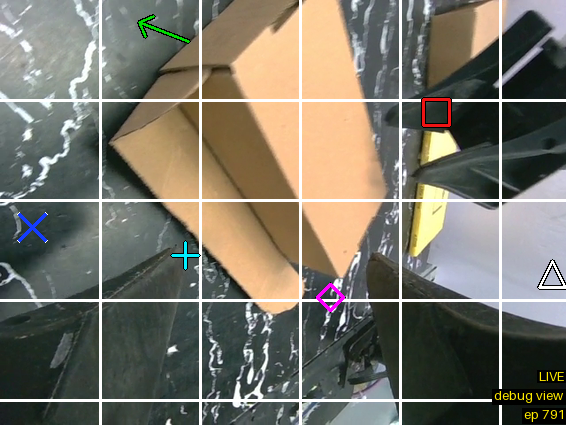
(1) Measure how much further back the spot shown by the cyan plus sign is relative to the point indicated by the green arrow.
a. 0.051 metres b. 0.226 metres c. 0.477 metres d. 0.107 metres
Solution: a.
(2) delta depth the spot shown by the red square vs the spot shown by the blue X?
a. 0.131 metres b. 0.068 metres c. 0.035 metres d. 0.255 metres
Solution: a.
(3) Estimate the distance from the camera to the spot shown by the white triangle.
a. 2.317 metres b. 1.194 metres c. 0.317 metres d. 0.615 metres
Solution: d.
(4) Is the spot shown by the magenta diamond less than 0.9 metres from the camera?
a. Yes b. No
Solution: a.
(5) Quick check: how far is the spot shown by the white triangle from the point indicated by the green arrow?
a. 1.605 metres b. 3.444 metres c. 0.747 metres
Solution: c.
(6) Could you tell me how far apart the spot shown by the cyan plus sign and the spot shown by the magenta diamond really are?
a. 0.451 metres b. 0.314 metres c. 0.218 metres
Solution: c.
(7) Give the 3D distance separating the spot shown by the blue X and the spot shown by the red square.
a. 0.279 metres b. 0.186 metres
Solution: a.
